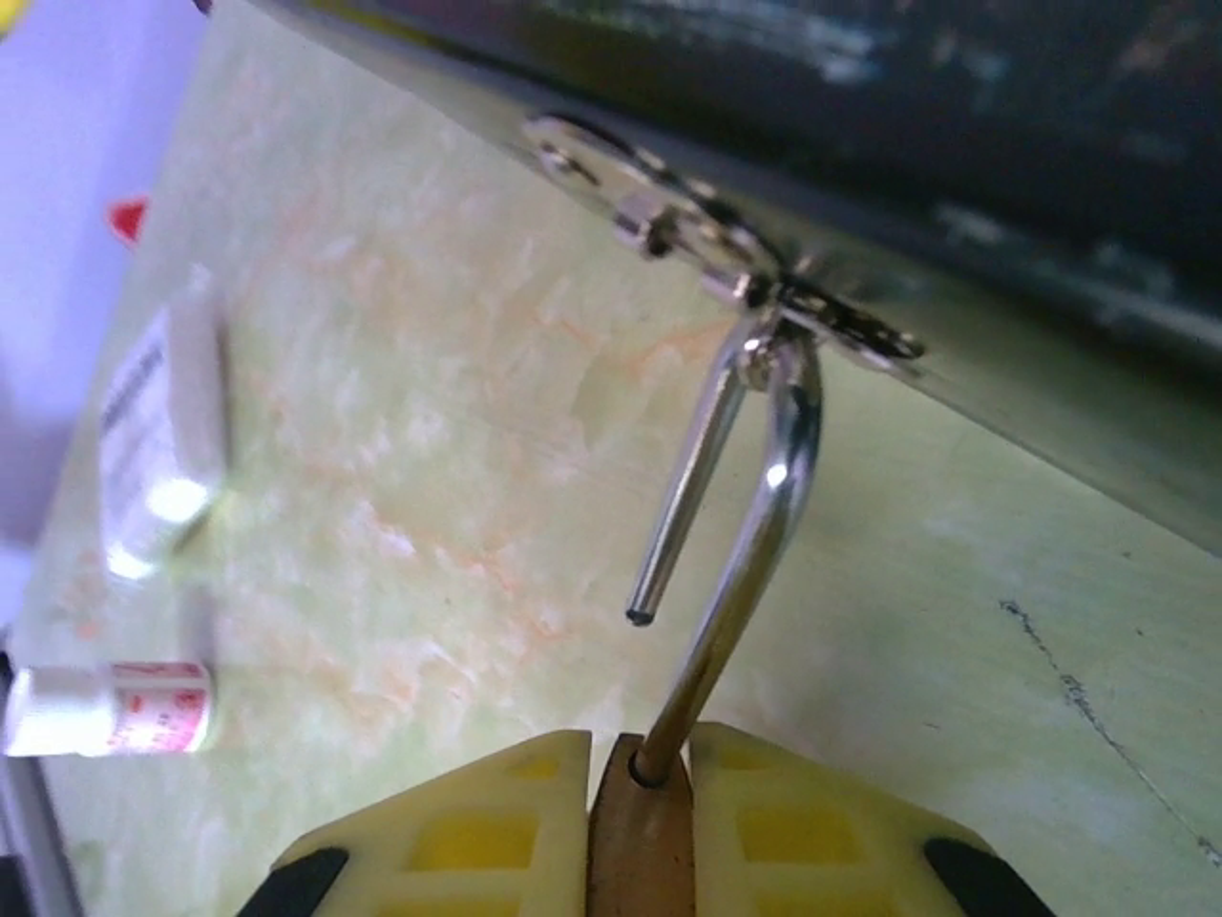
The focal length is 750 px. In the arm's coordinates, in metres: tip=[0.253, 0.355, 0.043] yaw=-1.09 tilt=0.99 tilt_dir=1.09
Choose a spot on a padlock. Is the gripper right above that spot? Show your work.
Padlock: at (638, 856)
Going straight down, the gripper lands at: (767, 740)
Gap right in the image ≈ 0.013 m (measured in the arm's xy plane; from this camera angle, the point appears left of the landing spot)
Gap up in the image ≈ -0.009 m
Image right, in the arm's axes = (cos(yaw), sin(yaw)) = (cos(-1.09), sin(-1.09)) = (0.462, -0.887)
Image up, in the arm's axes = (-sin(yaw), cos(yaw)) = (0.887, 0.462)
Move = gap right × image right + gap up × image up = 0.013 × (0.462, -0.887) + (-0.009) × (0.887, 0.462) = (-0.002, -0.016) m
New position = tip + move = (0.253, 0.355) + (-0.002, -0.016) = (0.251, 0.339) m
Length of the move = √((-0.002)² + (-0.016)²) = 0.016 m
Lined up (within 0.02 m)? 0.016 < 0.02, so yes
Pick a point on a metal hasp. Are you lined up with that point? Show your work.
Metal hasp: at (659, 213)
Going straight down, the gripper lands at: (767, 740)
Gap right in the image ≈ 0.034 m (measured in the arm's xy plane; from this camera angle, the point appears left of the landing spot)
Gap up in the image ≈ 0.043 m
Image right, in the arm's axes = (cos(yaw), sin(yaw)) = (cos(-1.09), sin(-1.09)) = (0.462, -0.887)
Image up, in the arm's axes = (-sin(yaw), cos(yaw)) = (0.887, 0.462)
Move = gap right × image right + gap up × image up = 0.034 × (0.462, -0.887) + 0.043 × (0.887, 0.462) = (0.054, -0.010) m
New position = tip + move = (0.253, 0.355) + (0.054, -0.010) = (0.307, 0.345) m
Length of the move = √(0.054² + (-0.010)²) = 0.055 m
Lined up (within 0.02 m)? 0.055 ≥ 0.02, so no
